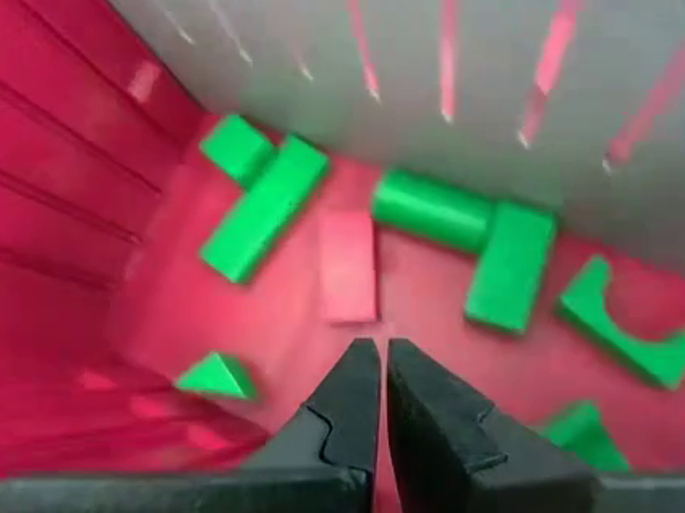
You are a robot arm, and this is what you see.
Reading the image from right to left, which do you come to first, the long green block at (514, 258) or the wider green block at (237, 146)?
the long green block
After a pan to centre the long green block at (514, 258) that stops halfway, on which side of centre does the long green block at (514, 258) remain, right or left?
right
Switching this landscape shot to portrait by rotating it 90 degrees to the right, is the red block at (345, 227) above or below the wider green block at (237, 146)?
below
